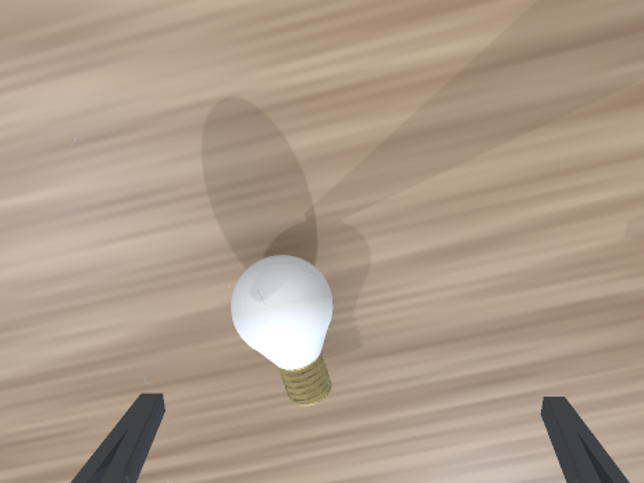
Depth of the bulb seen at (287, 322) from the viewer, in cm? About 14.7cm.
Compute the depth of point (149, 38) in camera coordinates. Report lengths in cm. About 14.8cm.
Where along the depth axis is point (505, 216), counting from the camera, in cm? About 15.9cm.
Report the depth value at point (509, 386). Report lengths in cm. About 17.9cm.
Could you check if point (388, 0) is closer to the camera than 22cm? Yes.
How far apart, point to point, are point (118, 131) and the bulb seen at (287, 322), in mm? About 61mm.
